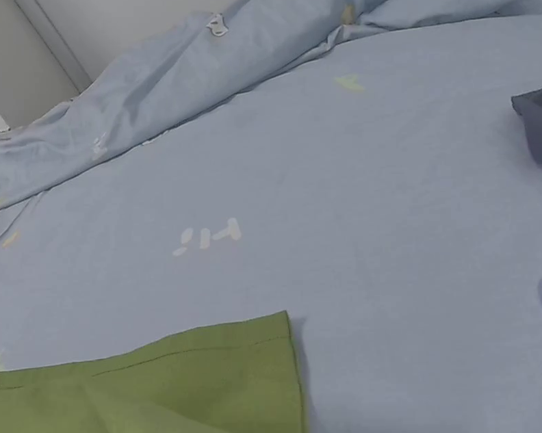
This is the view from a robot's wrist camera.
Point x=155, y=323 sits 205 mm from the camera.
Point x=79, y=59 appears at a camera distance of 1334 mm.
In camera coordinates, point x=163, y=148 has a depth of 405 mm.
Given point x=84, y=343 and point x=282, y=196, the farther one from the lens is point x=282, y=196.
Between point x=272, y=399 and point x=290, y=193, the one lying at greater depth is point x=290, y=193.
